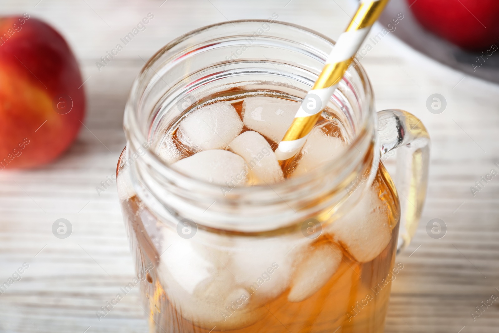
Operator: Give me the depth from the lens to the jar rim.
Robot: 19.6 centimetres.
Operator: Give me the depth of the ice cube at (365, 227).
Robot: 22.6 centimetres.
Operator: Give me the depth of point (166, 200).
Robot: 21.4 centimetres.
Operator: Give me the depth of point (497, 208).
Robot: 31.5 centimetres.
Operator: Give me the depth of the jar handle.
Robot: 26.4 centimetres.
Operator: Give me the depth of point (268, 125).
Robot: 24.7 centimetres.
